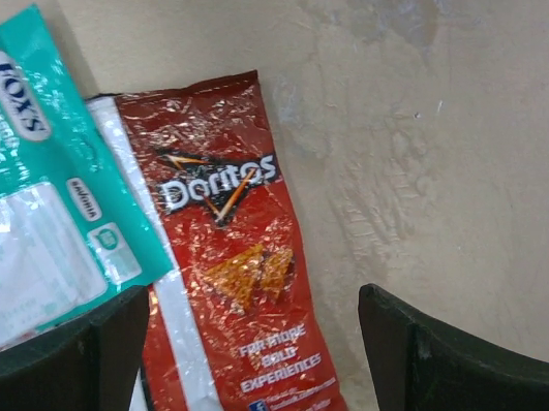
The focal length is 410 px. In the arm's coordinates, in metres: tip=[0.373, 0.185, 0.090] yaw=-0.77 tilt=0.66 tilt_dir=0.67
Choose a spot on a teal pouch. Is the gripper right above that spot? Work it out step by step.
Teal pouch: pixel (34, 228)
Where the gripper would land: (242, 250)
Offset right in the image ~ -0.092 m
Offset up in the image ~ 0.018 m
Image right, in the arm's axes = (cos(yaw), sin(yaw)) = (cos(-0.77), sin(-0.77)) = (0.718, -0.696)
Image up, in the arm's axes = (-sin(yaw), cos(yaw)) = (0.696, 0.718)
Move = offset right * image right + offset up * image up = -0.092 * (0.718, -0.696) + 0.018 * (0.696, 0.718) = (-0.054, 0.077) m
New position = tip + move = (0.373, 0.185) + (-0.054, 0.077) = (0.319, 0.262) m
Distance to move = sqrt((-0.054)**2 + 0.077**2) = 0.094 m
Lined up (within 0.02 m)? 0.094 >= 0.02, so no
